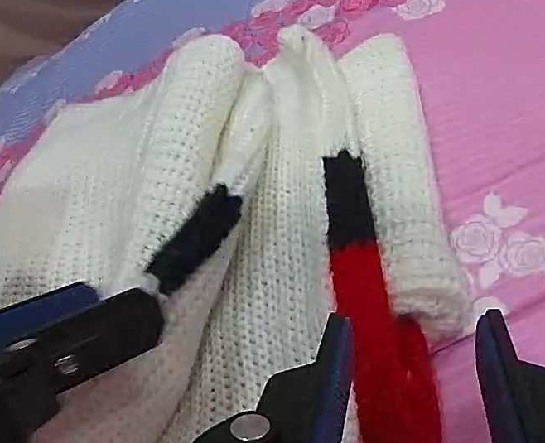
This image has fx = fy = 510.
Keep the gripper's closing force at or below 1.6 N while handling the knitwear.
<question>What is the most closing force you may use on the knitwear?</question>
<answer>You may use a closing force of at most 1.6 N.</answer>
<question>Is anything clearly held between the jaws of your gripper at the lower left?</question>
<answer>Nothing clearly held</answer>
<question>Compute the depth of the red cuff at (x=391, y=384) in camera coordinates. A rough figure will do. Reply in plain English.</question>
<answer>Relative to the camera, the red cuff at (x=391, y=384) sits at a depth of 15 centimeters.</answer>
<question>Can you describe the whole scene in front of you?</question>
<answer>A white knitted garment with black and red sections lies folded and bunched on a pink and blue cloth with a floral pattern. Dark gripper parts reach into the view from the bottom and the lower left.</answer>
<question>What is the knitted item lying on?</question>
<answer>The knitted item is lying on a pink and blue floral cloth.</answer>
